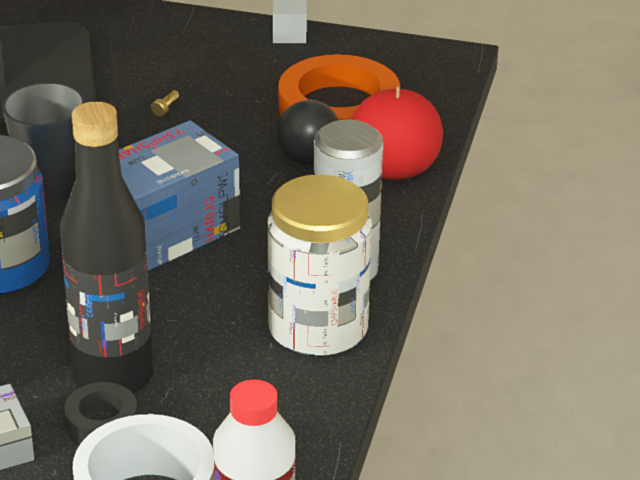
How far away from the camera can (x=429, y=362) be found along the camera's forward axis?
2.666m

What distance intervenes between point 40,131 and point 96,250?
260mm

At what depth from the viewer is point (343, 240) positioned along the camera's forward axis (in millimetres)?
1320

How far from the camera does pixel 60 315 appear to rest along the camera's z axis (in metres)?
1.417

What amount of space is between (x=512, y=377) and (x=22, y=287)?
1323 millimetres

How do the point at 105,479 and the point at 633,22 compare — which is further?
the point at 633,22

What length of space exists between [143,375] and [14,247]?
6.25 inches

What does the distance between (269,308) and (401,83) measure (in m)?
0.396

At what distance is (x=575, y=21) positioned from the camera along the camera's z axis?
349.9 centimetres

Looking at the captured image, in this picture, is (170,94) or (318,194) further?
(170,94)

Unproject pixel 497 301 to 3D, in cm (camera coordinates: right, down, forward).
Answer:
(27.5, 9.5, 278.6)

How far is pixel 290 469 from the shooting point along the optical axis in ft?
3.845

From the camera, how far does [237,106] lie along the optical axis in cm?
166.9

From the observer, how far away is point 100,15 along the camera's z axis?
1804mm

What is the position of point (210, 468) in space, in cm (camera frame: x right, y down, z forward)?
(-7.4, 15.4, 121.0)

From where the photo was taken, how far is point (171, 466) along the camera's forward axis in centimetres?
126.5

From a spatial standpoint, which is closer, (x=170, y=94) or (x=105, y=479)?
(x=105, y=479)

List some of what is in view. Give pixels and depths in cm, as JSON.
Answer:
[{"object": "bolt", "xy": [163, 104], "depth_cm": 164.5}]
